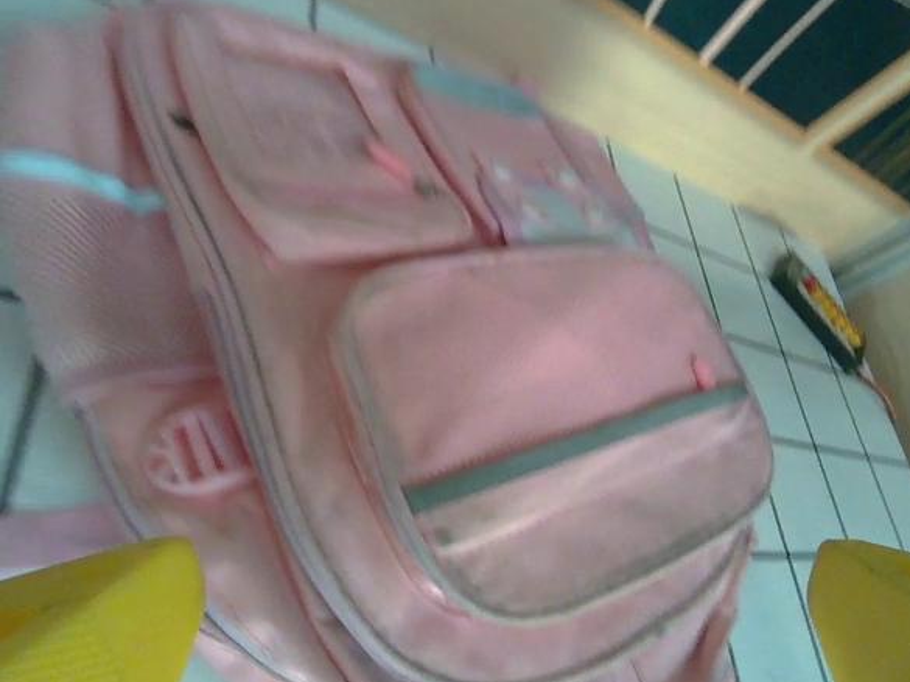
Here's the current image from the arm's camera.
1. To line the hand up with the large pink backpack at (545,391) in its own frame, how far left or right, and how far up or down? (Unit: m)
It's 0.018m to the right and 0.052m down in the gripper's frame.
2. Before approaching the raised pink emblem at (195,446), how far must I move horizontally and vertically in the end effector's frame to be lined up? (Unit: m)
Aligning the claw with the raised pink emblem at (195,446) in the gripper's own frame takes 0.112m to the left and 0.060m down.
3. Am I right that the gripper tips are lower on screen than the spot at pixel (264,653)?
No.
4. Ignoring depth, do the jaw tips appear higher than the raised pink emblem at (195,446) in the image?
No.
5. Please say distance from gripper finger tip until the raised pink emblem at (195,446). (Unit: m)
0.173m from the fingertips.
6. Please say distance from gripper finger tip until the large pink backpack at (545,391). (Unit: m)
0.153m from the fingertips.
